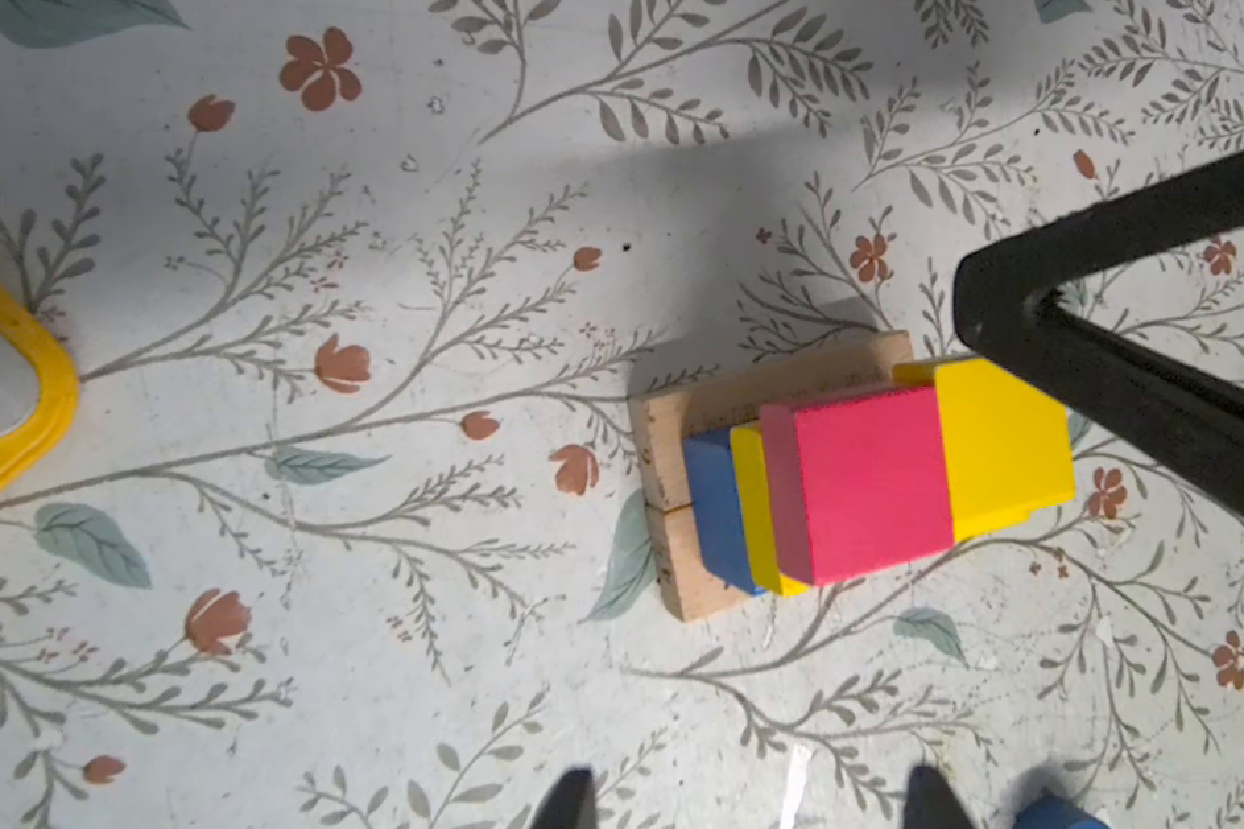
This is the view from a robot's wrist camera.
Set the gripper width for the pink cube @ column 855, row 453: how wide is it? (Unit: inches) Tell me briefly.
The pink cube @ column 855, row 453 is roughly 1.3 in across.

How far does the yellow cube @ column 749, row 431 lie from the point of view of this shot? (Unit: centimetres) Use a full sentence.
The yellow cube @ column 749, row 431 is at a depth of 17.2 cm.

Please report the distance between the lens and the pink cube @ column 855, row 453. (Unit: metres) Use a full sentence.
Looking through the camera, the pink cube @ column 855, row 453 is about 0.157 m away.

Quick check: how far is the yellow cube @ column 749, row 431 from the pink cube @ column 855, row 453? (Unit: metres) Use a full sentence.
Measured point to point, the yellow cube @ column 749, row 431 and the pink cube @ column 855, row 453 are 0.024 m apart.

